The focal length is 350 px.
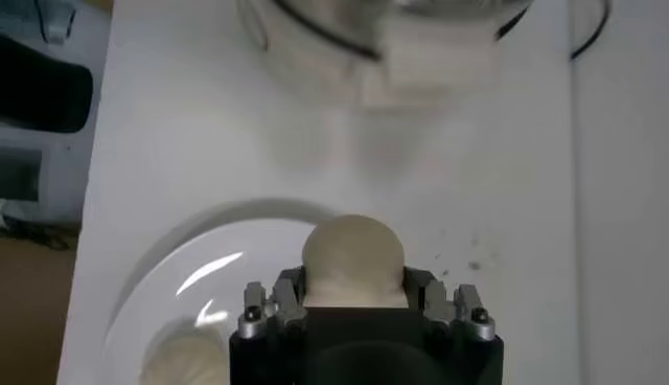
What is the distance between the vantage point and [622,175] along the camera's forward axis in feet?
1.388

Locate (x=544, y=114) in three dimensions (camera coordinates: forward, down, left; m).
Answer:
(0.472, -0.112, -0.282)

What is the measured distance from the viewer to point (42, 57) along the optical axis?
2.559 ft

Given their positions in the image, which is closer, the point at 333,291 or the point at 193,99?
the point at 333,291

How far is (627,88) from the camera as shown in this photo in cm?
42.5

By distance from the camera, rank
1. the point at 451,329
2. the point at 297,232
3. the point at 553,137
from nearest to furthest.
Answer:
1. the point at 451,329
2. the point at 297,232
3. the point at 553,137

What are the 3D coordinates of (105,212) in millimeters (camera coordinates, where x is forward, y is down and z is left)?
(359, 17, 244)

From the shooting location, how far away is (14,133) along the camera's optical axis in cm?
79.7

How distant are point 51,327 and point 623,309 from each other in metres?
1.355

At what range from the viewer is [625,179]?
42.0cm

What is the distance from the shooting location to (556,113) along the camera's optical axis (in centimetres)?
47.6

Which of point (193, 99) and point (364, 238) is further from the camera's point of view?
point (193, 99)

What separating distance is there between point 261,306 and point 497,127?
0.412 meters

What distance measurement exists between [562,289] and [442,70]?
367mm

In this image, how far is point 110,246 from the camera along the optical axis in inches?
14.01

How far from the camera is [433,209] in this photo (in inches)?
16.79

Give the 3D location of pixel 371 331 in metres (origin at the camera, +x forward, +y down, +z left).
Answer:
(0.149, 0.058, -0.014)

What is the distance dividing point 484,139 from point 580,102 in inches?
6.43

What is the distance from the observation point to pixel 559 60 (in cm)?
48.8

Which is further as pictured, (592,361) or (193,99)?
(592,361)

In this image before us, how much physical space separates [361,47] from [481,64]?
8.8cm

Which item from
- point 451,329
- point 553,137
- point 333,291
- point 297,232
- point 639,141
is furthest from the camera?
point 553,137

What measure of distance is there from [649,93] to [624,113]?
32 mm
